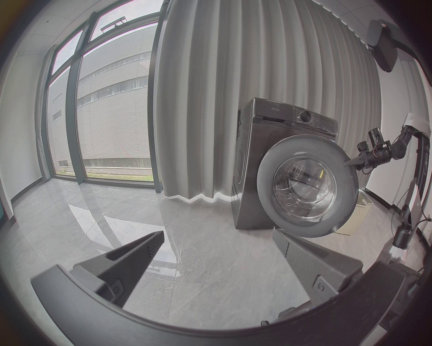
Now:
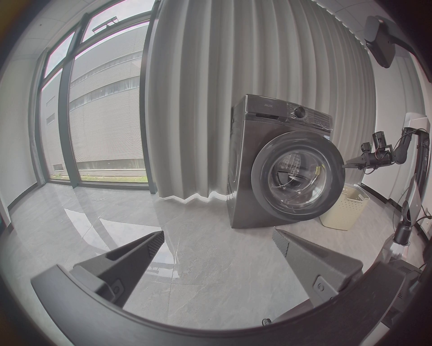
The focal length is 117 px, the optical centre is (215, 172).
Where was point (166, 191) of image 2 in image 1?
[171, 190]
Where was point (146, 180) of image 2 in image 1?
[151, 179]
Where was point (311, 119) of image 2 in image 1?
[316, 123]
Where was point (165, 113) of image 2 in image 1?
[173, 113]
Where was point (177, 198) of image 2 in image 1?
[182, 197]
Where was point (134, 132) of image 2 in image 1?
[141, 132]
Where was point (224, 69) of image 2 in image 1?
[232, 72]
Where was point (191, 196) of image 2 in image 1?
[196, 197]
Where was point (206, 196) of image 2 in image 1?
[211, 196]
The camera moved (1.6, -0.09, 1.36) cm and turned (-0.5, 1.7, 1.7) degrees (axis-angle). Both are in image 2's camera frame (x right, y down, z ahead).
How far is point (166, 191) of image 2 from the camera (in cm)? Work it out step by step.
Same point in image 1: (171, 190)
Lens distortion: small
Without the rotation = (171, 190) rotated by (0.5, -1.7, -1.7) degrees = (168, 191)
Parallax in x = 168 − 166 = 2 px, too small to triangulate
Estimated depth ≈ 106.6 cm
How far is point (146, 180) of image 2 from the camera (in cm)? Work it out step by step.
Same point in image 1: (151, 179)
Lens distortion: too large to triangulate
Estimated depth ≈ 130.4 cm
